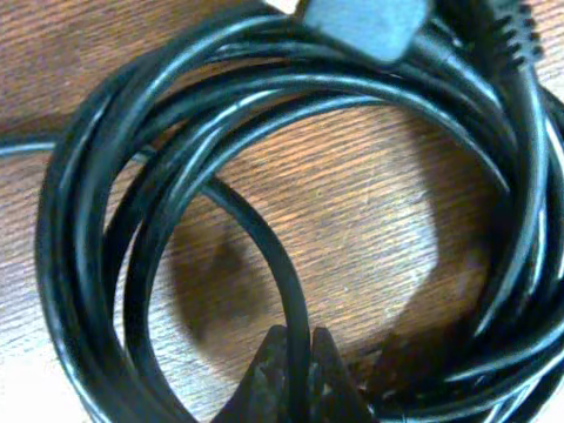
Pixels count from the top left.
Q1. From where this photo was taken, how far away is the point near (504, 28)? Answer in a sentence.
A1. The estimated depth of the point near (504, 28) from the camera is 7.2 cm.

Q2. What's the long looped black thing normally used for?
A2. It's normally used to carry power or signals between devices.

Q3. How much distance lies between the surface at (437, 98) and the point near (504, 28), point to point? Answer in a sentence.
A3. The segment joining the surface at (437, 98) and the point near (504, 28) has a length of 2.2 cm.

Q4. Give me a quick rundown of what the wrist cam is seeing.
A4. A coiled black cable lies on a brown wood-grain surface, with a connector near the top. One strand runs across the middle of the coil, and dark gripper fingers show at the bottom edge.

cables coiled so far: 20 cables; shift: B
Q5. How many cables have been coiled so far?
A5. 20 cables

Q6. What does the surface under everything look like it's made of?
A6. Wood, or a wood-look laminate

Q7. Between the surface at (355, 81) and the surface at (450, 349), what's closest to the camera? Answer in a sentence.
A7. The surface at (355, 81) and the surface at (450, 349) differ in depth, and the closer of them is the surface at (355, 81).

